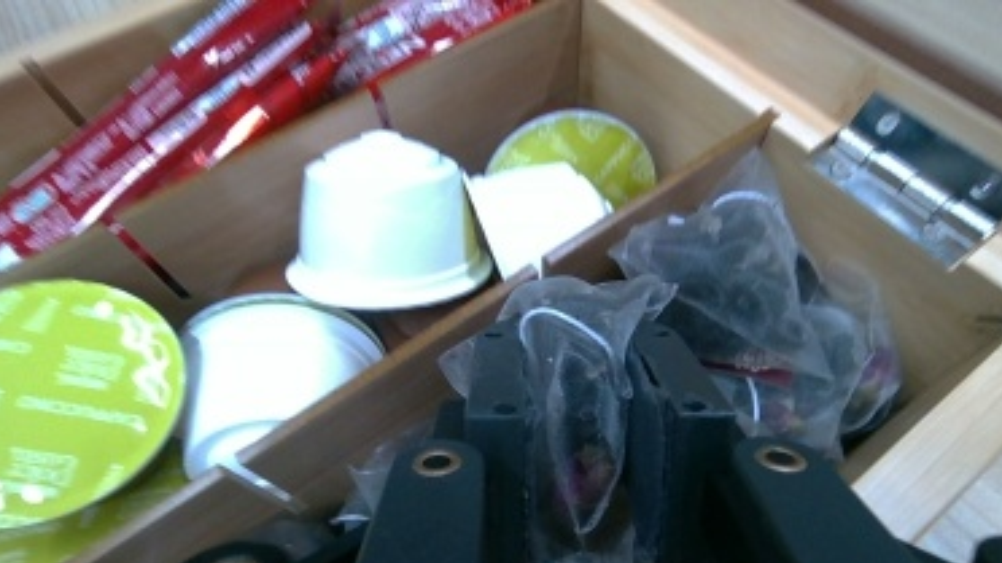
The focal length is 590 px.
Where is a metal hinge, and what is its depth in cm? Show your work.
Pixel: (933, 189)
Opposite edges: (848, 126), (992, 231)
Span in pixels = sqrt((992 - 848)^2 + (231 - 126)^2) = 178 px
Actual span ≈ 3.7 cm
Distance = focal length * actual span / span in pixels = 590 * 3.7 / 178 = 12.3 cm
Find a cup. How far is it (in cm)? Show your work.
Pixel: (394, 257)
Opposite edges: (387, 130), (387, 308)
Span in pixels = 308 - 130 = 178 px
Actual span ≈ 4.4 cm
Distance = focal length * actual span / span in pixels = 590 * 4.4 / 178 = 14.6 cm
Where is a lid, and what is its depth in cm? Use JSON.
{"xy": [68, 365], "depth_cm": 12.0}
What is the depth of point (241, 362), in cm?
12.8
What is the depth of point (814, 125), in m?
0.14
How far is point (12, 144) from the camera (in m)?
0.17
